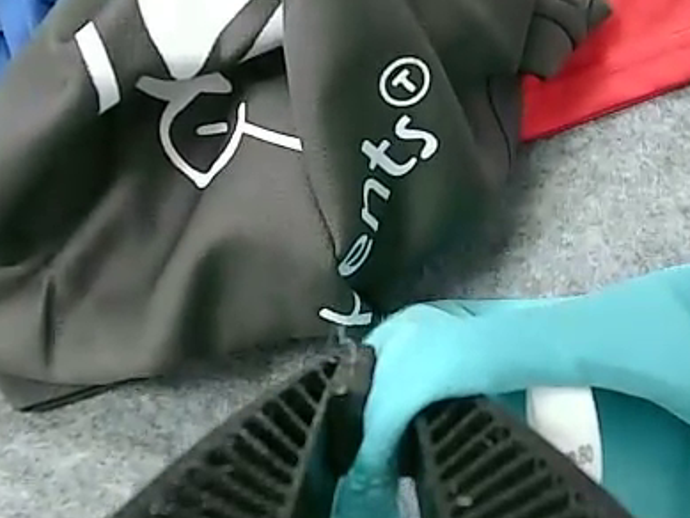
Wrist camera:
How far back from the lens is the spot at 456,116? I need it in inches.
about 7.6 in
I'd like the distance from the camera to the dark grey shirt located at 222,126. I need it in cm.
about 20.1 cm
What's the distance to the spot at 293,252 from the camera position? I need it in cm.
about 18.8 cm
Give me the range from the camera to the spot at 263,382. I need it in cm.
about 23.0 cm
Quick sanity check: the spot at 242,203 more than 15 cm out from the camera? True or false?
true
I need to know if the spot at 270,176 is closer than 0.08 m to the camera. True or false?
false
